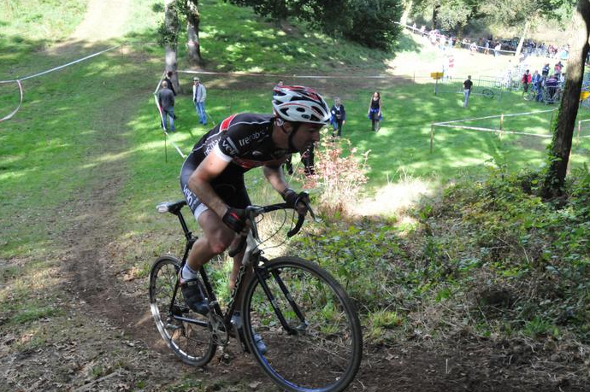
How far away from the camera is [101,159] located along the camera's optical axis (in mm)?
16986

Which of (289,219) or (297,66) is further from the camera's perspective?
(297,66)

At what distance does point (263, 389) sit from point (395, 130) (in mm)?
18876

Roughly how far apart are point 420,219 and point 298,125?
527 centimetres

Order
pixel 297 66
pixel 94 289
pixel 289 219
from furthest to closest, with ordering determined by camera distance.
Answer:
pixel 297 66 > pixel 289 219 > pixel 94 289

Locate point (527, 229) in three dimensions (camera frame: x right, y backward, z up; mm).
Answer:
(3202, -6918, -460)

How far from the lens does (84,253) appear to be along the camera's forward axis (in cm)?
891

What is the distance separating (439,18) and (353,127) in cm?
4793

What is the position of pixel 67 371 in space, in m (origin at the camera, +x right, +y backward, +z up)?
(-2.21, -4.89, -1.71)

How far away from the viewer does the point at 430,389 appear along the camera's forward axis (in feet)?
13.7

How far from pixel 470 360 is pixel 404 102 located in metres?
24.5

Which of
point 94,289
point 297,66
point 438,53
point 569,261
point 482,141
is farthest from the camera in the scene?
point 438,53

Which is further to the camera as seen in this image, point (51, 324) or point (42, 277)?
point (42, 277)

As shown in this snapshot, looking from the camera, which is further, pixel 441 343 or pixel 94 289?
pixel 94 289

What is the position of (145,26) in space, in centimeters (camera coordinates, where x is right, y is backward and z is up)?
(-1025, -3469, 1164)

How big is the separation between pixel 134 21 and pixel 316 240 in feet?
108

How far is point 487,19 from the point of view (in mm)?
59491

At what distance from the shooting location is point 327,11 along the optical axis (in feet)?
88.3

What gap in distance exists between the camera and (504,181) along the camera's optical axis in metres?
9.75

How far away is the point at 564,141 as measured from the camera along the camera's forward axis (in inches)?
361

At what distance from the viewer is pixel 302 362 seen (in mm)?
4371

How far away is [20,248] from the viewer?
30.7 feet

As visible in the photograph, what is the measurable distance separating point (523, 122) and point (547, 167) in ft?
50.0
